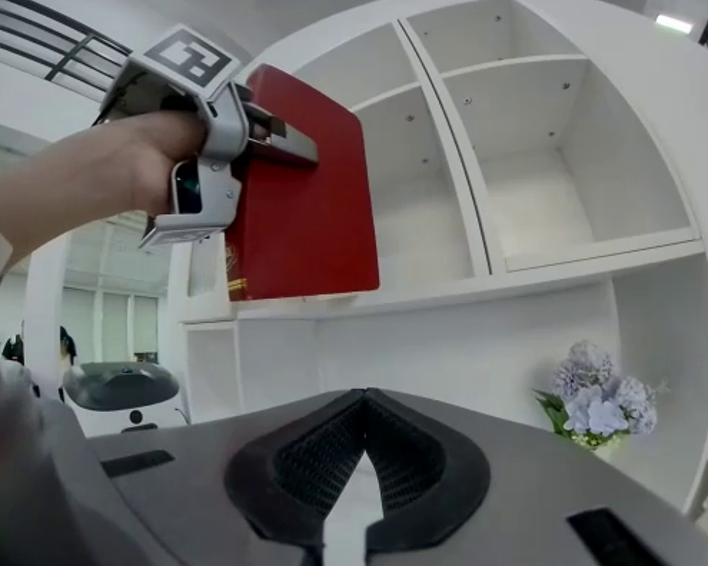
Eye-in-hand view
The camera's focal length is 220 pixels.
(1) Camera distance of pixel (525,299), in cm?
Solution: About 34.3 centimetres.
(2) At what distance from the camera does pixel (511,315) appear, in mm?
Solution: I'd say 355 millimetres.
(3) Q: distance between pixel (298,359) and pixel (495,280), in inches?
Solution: Approximately 17.3 inches.
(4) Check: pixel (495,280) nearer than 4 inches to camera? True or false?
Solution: false
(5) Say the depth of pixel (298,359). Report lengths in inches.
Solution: It's roughly 19.0 inches from the lens.
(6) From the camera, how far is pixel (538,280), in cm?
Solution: Its depth is about 16.3 centimetres.
